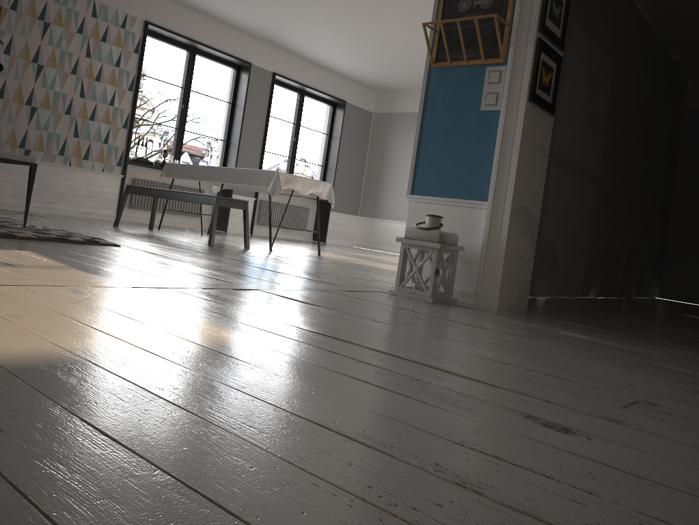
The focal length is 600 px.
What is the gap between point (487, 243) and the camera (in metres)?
3.39

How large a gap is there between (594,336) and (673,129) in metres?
6.26

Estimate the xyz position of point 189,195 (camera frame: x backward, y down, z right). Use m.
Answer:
(-5.69, -0.63, -1.51)

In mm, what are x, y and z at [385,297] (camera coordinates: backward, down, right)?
(-3241, 182, 189)

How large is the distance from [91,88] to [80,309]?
647cm

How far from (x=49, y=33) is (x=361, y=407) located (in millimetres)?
7216

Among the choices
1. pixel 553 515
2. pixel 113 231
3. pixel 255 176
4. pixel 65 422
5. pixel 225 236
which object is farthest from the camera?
pixel 225 236

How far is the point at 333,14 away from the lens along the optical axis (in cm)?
750

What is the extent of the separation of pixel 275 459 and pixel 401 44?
8.21m

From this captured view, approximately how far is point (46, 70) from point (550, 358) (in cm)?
683

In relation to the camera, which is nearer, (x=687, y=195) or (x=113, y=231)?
(x=113, y=231)

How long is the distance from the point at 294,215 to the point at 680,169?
602cm

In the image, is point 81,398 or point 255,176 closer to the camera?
point 81,398

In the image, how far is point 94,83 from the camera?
7.29m

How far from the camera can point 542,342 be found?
2405mm

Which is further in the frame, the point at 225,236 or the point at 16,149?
the point at 225,236

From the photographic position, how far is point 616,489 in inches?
37.0

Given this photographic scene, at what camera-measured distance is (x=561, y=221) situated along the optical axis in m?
5.15

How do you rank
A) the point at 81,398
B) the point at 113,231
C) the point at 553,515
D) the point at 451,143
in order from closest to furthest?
the point at 553,515, the point at 81,398, the point at 451,143, the point at 113,231

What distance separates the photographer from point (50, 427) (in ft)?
2.81

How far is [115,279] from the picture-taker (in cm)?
242

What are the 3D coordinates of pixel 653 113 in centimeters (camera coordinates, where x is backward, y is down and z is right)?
(-698, -174, 356)

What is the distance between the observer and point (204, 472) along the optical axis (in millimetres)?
787
